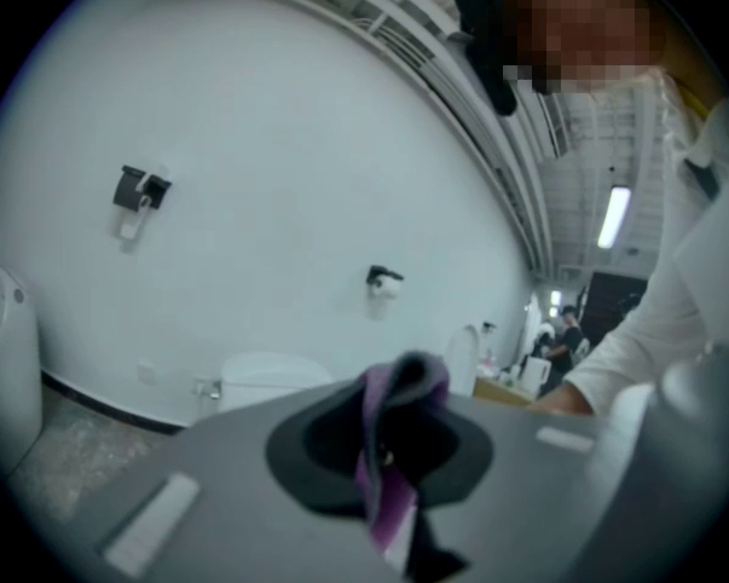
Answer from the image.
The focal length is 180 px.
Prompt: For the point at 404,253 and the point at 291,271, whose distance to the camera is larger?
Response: The point at 404,253.

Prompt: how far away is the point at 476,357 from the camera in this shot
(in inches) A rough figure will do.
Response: Approximately 42 inches.

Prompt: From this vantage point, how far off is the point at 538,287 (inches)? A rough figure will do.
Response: Approximately 133 inches.

